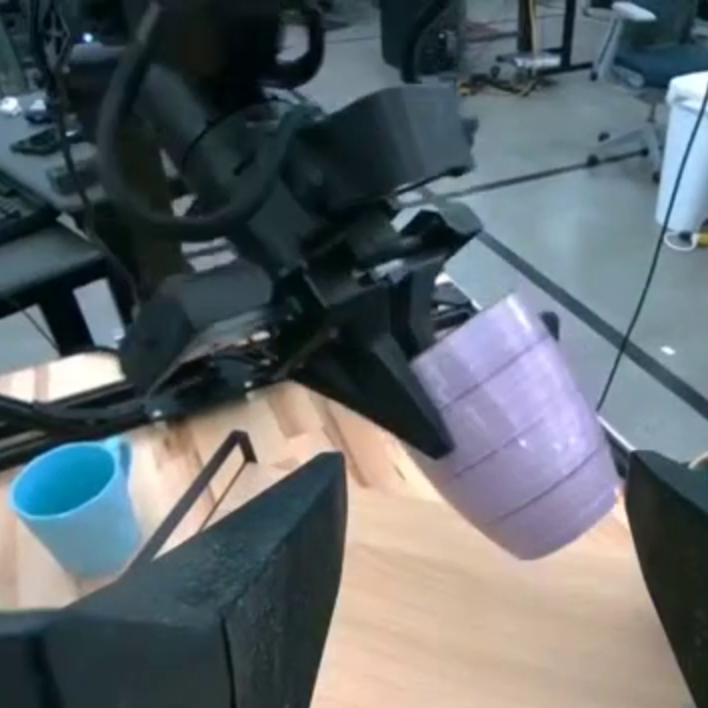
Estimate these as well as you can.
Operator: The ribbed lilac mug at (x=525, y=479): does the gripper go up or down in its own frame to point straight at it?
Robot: In gripper coordinates, pointing straight at the ribbed lilac mug at (x=525, y=479) requires the gripper to move down.
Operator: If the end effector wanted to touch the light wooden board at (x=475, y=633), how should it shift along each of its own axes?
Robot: In the gripper's own frame, the offset from the fingertips to the light wooden board at (x=475, y=633) is 16 millimeters to the right, 240 millimeters down and 220 millimeters forward.
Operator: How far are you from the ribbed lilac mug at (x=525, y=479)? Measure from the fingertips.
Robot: The separation between the fingertips and the ribbed lilac mug at (x=525, y=479) measures 169 millimeters.
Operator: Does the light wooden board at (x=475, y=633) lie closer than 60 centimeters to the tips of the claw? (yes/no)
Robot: Yes.
